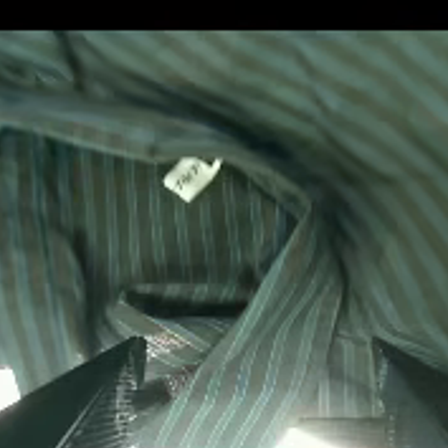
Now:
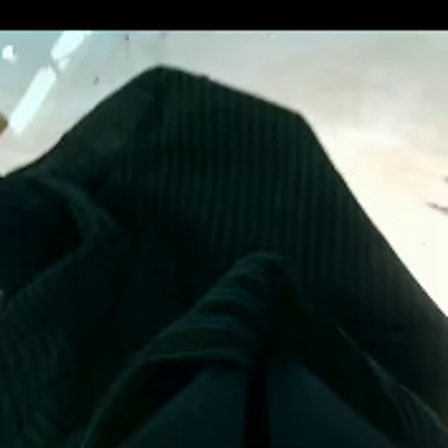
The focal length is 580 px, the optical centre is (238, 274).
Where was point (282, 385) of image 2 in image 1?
on the gripper
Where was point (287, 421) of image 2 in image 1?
on the gripper
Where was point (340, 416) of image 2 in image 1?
on the gripper
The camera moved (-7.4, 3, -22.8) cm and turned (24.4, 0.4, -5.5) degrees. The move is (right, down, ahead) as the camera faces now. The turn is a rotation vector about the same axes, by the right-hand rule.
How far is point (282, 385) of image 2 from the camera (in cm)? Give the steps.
In image 1: it moves with the camera, so can't triangulate
Estimated depth ≈ 13.0 cm
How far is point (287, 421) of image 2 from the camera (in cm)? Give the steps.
In image 1: it moves with the camera, so can't triangulate
Estimated depth ≈ 11.5 cm
